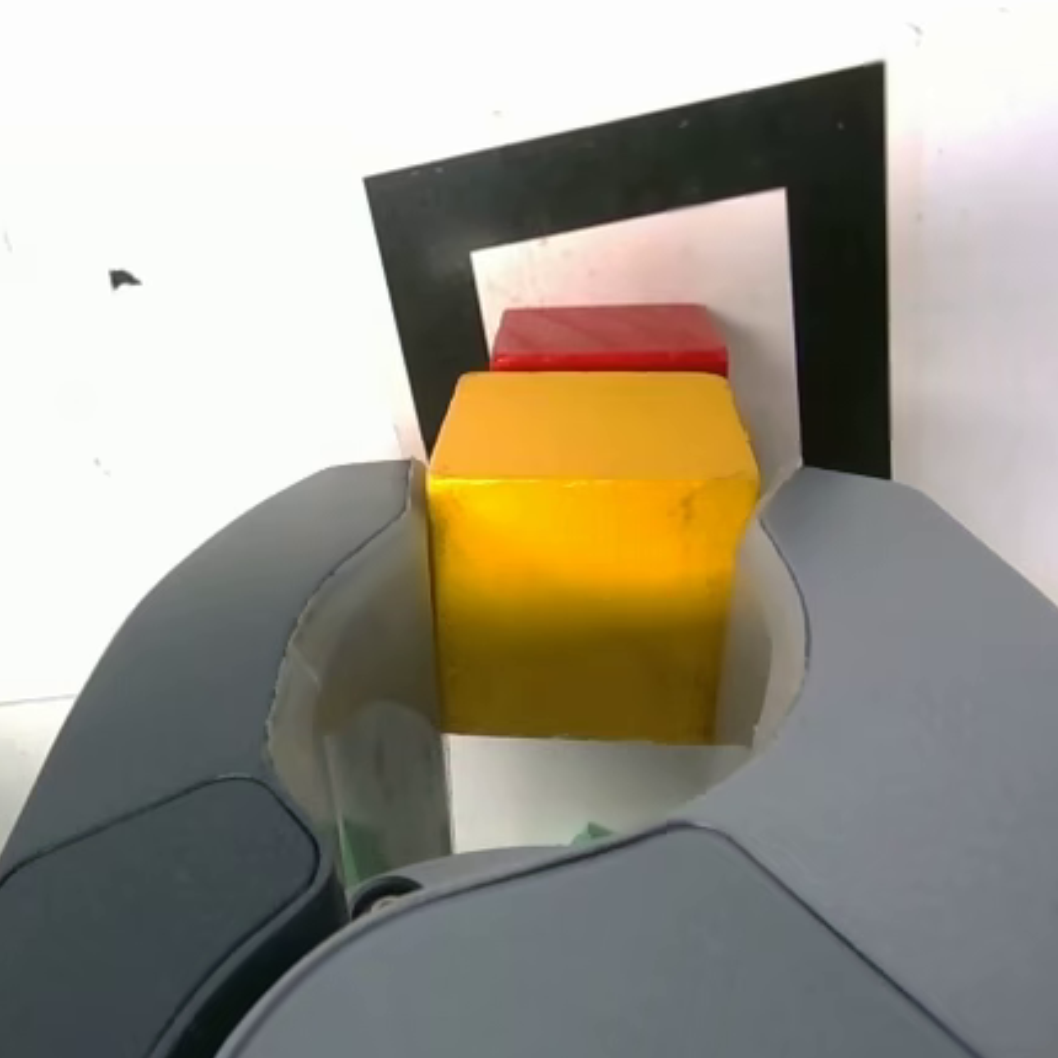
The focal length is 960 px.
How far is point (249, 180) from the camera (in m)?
0.194
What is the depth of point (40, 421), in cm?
22.3
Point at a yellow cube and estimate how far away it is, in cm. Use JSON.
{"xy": [591, 495], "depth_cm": 11.0}
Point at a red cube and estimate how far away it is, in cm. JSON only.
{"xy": [604, 335], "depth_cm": 16.9}
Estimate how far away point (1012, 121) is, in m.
0.173
